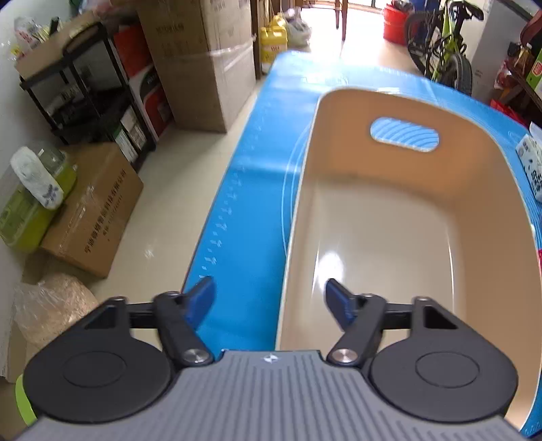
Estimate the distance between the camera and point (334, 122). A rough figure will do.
228 mm
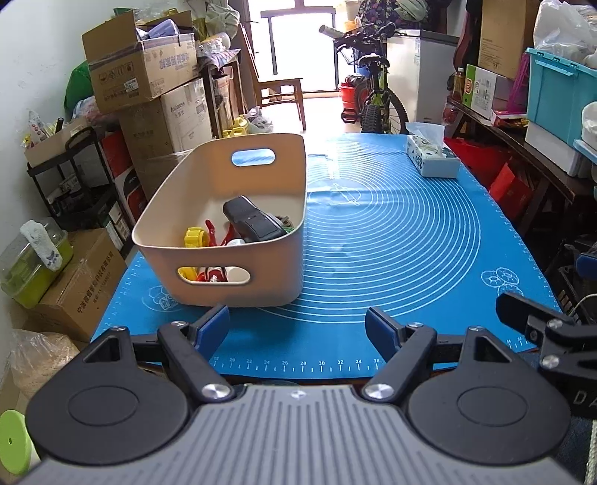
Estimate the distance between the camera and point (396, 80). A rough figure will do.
1651 mm
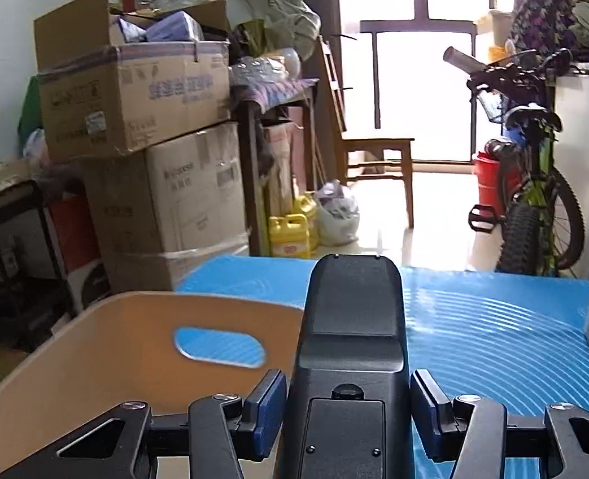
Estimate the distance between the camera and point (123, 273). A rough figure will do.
1058 mm
